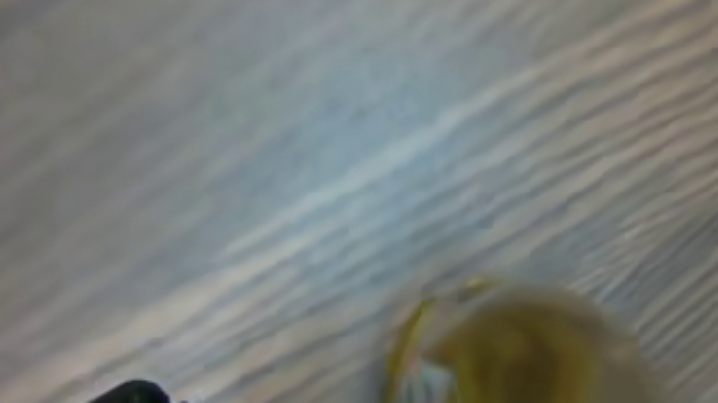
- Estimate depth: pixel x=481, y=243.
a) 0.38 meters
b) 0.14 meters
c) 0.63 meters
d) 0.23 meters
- d) 0.23 meters
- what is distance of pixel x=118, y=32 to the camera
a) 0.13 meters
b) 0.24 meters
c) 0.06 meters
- b) 0.24 meters
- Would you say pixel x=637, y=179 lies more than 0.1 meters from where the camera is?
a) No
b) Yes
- b) Yes
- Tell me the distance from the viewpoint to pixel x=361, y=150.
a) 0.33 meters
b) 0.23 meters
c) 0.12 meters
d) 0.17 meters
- b) 0.23 meters
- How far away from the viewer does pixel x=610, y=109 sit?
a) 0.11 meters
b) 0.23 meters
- b) 0.23 meters
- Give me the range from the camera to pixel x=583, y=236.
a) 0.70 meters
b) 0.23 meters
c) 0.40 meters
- b) 0.23 meters
